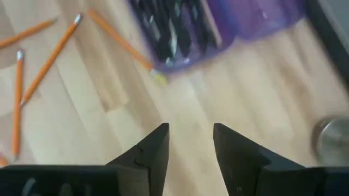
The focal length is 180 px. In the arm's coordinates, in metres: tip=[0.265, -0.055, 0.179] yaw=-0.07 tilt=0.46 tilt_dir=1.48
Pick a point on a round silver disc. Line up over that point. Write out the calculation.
Round silver disc: pixel (333, 136)
Going straight down, the gripper lands at: (180, 121)
Offset right in the image ≈ 0.251 m
Offset up in the image ≈ -0.021 m
Image right, in the arm's axes = (cos(yaw), sin(yaw)) = (cos(-0.07), sin(-0.07)) = (0.998, -0.070)
Image up, in the arm's axes = (-sin(yaw), cos(yaw)) = (0.070, 0.998)
Move = offset right × image right + offset up × image up = 0.251 × (0.998, -0.070) + (-0.021) × (0.070, 0.998) = (0.249, -0.039) m
Goal = tip + move = (0.265, -0.055) + (0.249, -0.039) = (0.514, -0.094) m
Length of the move = √(0.249² + (-0.039)²) = 0.252 m
Lined up before moving (within 0.02 m)? 0.252 ≥ 0.02, so no
